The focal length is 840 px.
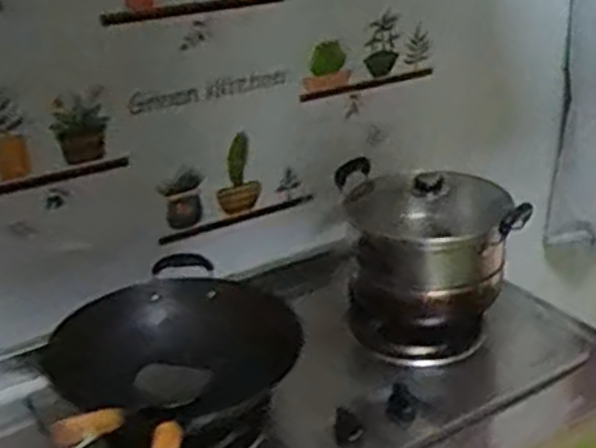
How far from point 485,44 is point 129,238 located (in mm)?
727

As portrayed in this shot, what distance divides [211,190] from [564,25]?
752mm

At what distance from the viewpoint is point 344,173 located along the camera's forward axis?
1252 mm

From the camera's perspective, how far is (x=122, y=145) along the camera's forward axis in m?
1.143

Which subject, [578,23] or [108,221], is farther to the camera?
[578,23]

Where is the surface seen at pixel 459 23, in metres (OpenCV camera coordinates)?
(0.278, -0.345, 1.443)

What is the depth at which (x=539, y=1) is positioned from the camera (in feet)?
4.942

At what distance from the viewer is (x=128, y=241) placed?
4.000ft

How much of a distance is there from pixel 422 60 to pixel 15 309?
2.443 ft

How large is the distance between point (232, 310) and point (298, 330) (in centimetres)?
16.6

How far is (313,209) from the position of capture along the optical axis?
4.618 feet

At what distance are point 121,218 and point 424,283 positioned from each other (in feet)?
1.409

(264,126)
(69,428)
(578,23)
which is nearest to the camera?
(69,428)

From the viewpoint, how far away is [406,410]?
1.084m

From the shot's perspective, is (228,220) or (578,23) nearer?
(228,220)

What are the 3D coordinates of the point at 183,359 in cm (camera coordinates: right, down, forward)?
(-15.4, 18.3, 115.1)

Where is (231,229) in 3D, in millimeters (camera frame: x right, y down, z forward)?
(-102, 8, 1306)

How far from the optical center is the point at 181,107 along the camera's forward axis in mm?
1191

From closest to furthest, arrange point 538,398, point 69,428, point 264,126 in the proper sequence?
point 69,428, point 538,398, point 264,126

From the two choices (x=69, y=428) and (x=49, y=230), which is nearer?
(x=69, y=428)

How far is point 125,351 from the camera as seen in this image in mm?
1178

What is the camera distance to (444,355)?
1199 mm

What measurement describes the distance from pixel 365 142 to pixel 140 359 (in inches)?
19.59
